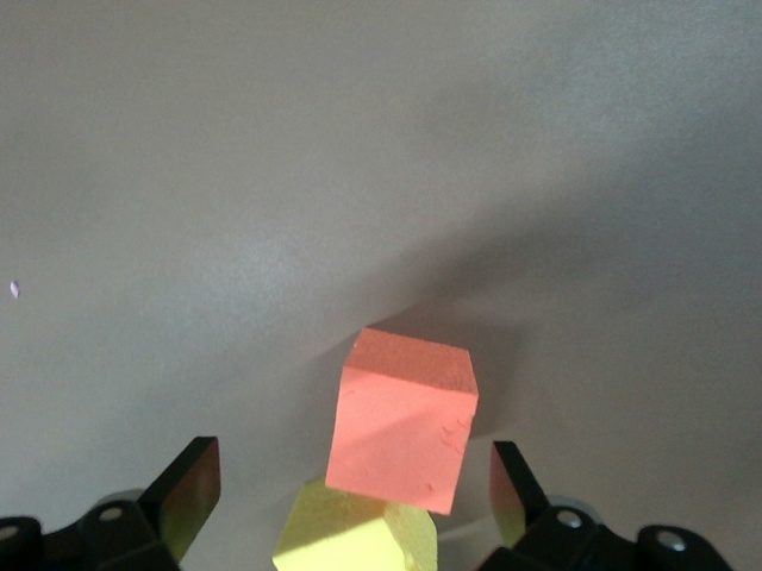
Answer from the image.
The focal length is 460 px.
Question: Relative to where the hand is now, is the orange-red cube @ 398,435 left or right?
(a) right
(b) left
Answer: (a) right

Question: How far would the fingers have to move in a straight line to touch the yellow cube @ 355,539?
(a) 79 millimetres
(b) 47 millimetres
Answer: (a) 79 millimetres

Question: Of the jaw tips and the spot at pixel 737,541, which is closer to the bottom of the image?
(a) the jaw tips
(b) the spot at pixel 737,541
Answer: (b) the spot at pixel 737,541

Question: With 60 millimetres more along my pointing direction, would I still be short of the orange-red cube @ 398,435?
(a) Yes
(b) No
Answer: (b) No

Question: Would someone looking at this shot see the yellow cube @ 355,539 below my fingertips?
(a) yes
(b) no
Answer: (a) yes

